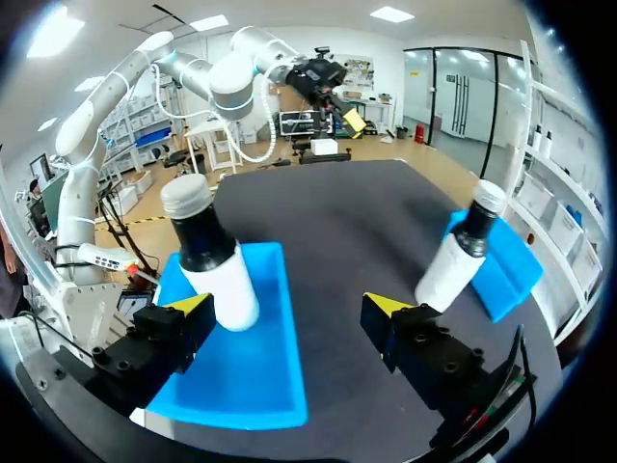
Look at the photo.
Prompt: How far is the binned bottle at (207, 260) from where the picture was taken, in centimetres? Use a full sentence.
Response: The binned bottle at (207, 260) lies at roughly 16 centimetres from the camera.

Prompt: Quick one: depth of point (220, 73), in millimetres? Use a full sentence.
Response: Point (220, 73) lies at roughly 311 millimetres from the camera.

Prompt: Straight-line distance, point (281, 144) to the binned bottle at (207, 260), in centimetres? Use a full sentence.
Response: Measured point to point, point (281, 144) and the binned bottle at (207, 260) are 343 centimetres apart.

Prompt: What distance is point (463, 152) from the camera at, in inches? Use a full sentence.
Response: The camera is separated from point (463, 152) by 102 inches.

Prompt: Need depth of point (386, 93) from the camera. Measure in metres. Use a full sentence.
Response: In this image, the depth of point (386, 93) is roughly 3.52 metres.

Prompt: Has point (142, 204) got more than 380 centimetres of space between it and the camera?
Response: no

